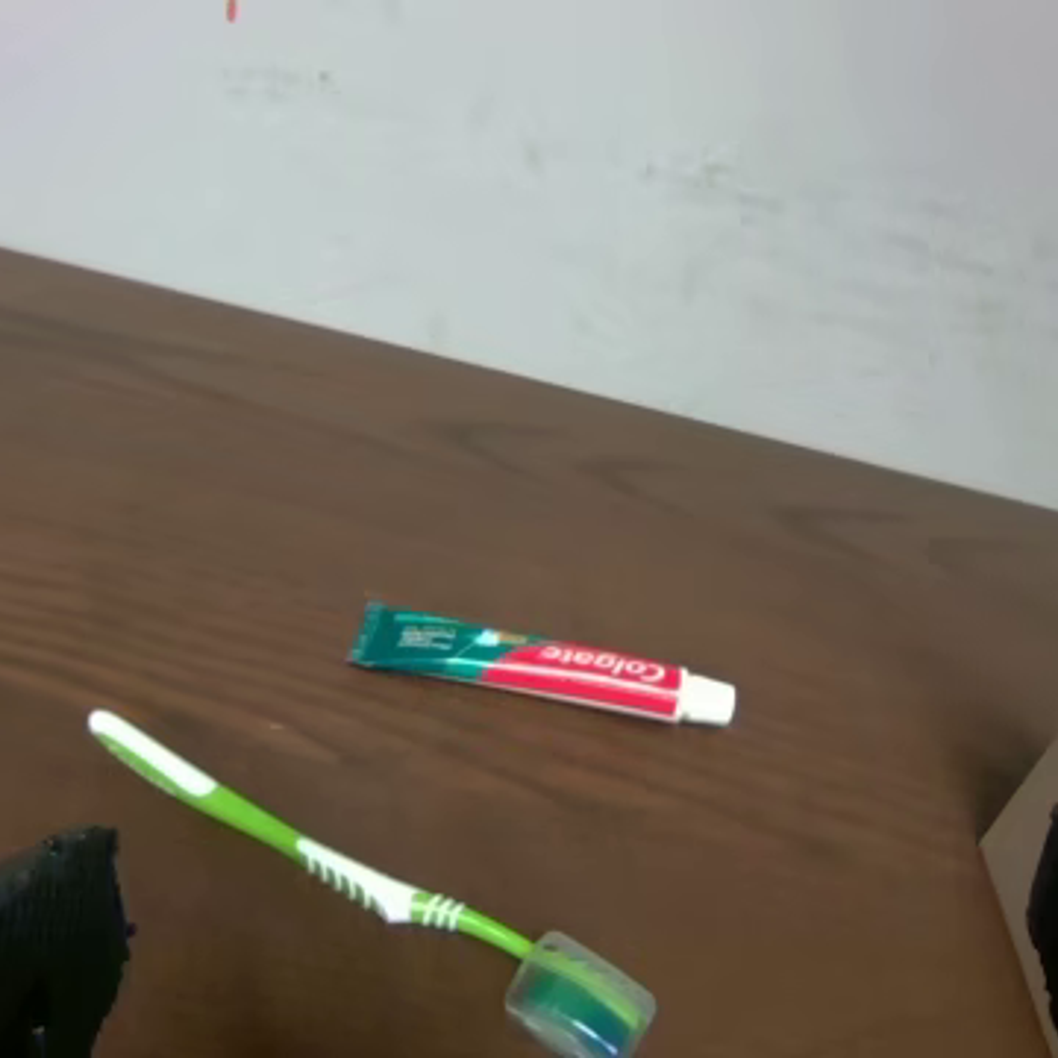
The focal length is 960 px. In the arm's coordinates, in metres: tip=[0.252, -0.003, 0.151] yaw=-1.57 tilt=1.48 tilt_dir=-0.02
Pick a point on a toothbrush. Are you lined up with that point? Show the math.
Toothbrush: pixel (583, 1003)
Going straight down, the gripper lands: below the picture
Error right in the picture ≈ 0.049 m
Error up in the picture ≈ 0.086 m
Picture right, in the arm's axes = (cos(yaw), sin(yaw)) = (cos(-1.57), sin(-1.57)) = (0.001, -1.000)
Picture up, in the arm's axes = (-sin(yaw), cos(yaw)) = (1.000, 0.001)
Move = error right * picture right + error up * picture up = 0.049 * (0.001, -1.000) + 0.086 * (1.000, 0.001) = (0.086, -0.049) m
New position = tip + move = (0.252, -0.003) + (0.086, -0.049) = (0.338, -0.052) m
Distance to move = sqrt(0.086^2 + (-0.049)^2) = 0.099 m
Lined up (within 0.02 m)? 0.099 >= 0.02, so no
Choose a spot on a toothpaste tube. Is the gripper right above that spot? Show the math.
Toothpaste tube: pixel (424, 645)
Going straight down, the gripper lands: below the picture
Error right in the picture ≈ -0.010 m
Error up in the picture ≈ 0.222 m
Picture right, in the arm's axes = (cos(yaw), sin(yaw)) = (cos(-1.57), sin(-1.57)) = (0.001, -1.000)
Picture up, in the arm's axes = (-sin(yaw), cos(yaw)) = (1.000, 0.001)
Move = error right * picture right + error up * picture up = -0.010 * (0.001, -1.000) + 0.222 * (1.000, 0.001) = (0.222, 0.010) m
New position = tip + move = (0.252, -0.003) + (0.222, 0.010) = (0.474, 0.007) m
Distance to move = sqrt(0.222^2 + 0.010^2) = 0.222 m
Lined up (within 0.02 m)? 0.222 >= 0.02, so no
